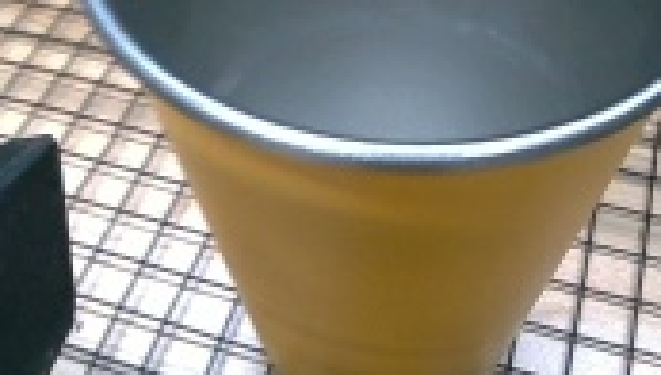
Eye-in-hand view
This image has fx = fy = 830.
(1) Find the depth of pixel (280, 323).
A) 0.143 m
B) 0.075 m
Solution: A
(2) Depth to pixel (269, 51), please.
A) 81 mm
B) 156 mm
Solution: B
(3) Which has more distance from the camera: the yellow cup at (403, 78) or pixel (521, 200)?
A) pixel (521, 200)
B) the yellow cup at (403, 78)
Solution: B
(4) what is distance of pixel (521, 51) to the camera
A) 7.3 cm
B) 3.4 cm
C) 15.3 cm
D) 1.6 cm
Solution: C
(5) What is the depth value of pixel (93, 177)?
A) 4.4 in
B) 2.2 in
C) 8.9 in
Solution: C
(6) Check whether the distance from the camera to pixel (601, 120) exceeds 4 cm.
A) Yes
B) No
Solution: A
